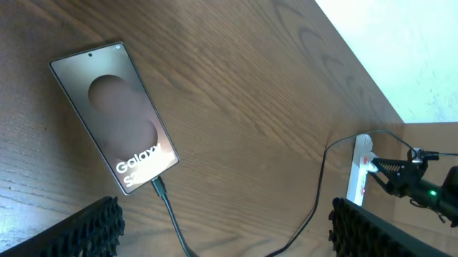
fingertip move to the phone near column 96, row 73: left 14.3 cm; up 1.7 cm; forward 17.5 cm
